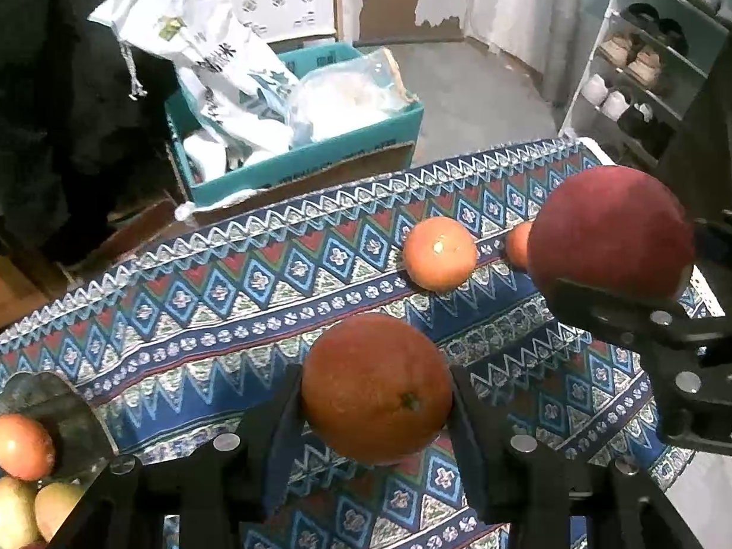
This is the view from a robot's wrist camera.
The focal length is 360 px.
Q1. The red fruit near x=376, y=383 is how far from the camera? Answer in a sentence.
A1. Its depth is about 8.9 cm.

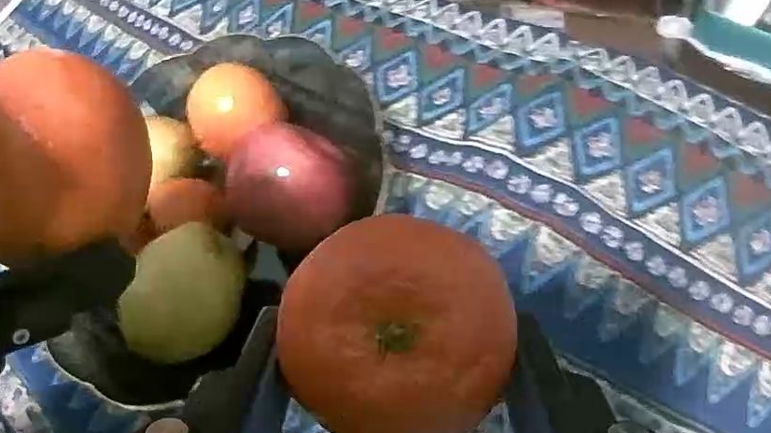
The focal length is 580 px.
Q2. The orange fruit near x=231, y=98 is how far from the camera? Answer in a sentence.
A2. Its depth is about 32.5 cm.

